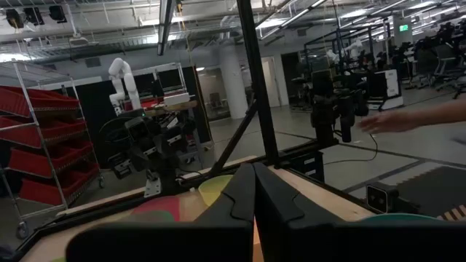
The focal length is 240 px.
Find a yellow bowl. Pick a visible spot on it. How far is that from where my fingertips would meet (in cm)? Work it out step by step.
Where the fingertips would meet: pixel (256, 174), depth: about 11.0 cm
Yellow bowl: pixel (211, 188), depth: about 71.6 cm
Ahead = object depth - fingertip depth = 71.6 - 11.0 = 60.6 cm
Right of the fingertips: about -8.0 cm
Down from the fingertips: about 14.7 cm
Distance = sqrt(ahead^2 + right^2 + down^2) = sqrt(60.6^2 + (-8.0)^2 + 14.7^2) = 62.9 cm
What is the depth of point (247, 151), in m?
3.70
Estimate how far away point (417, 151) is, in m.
2.53
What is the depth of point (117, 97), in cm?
247.4
